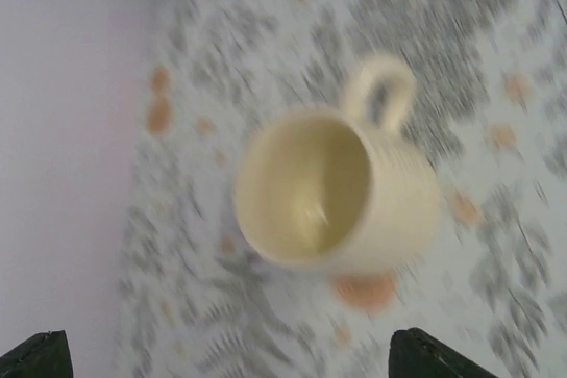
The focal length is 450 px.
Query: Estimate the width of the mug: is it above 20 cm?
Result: No
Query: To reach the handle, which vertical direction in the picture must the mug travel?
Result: up
